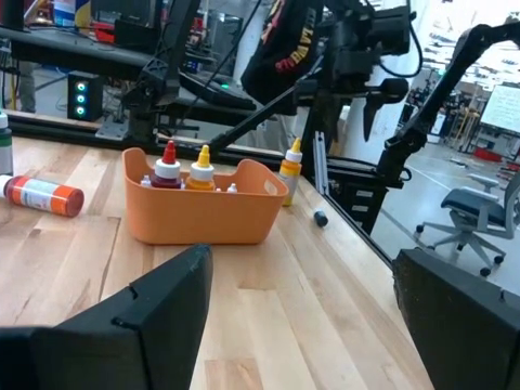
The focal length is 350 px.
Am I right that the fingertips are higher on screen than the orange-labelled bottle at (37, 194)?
no
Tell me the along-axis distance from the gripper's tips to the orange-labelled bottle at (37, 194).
305 millimeters
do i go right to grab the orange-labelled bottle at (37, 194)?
no
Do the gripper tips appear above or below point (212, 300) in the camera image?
above
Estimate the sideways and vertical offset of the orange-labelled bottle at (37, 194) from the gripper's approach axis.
left by 303 millimeters, down by 86 millimeters
